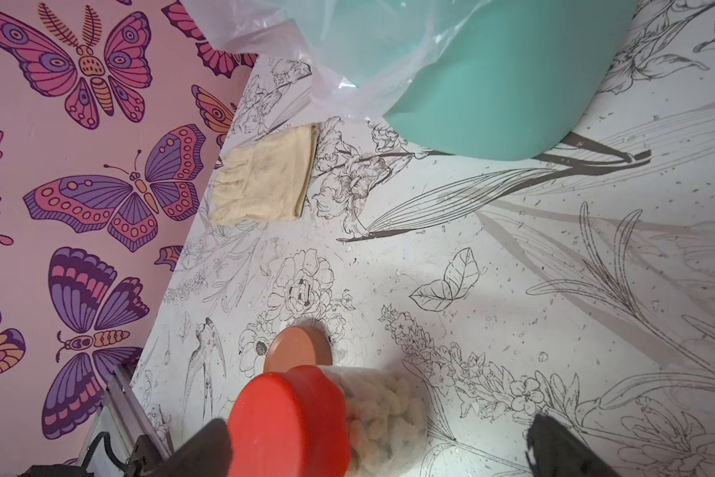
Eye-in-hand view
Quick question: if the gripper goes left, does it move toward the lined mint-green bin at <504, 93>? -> nope
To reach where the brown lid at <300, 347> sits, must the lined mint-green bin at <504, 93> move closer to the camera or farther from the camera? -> farther
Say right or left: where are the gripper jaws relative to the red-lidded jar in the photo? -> right
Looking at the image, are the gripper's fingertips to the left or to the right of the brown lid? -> right
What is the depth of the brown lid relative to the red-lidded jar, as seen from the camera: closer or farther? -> farther
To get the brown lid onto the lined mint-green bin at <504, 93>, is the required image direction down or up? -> up
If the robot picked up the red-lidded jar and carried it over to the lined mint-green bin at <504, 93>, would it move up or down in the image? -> up
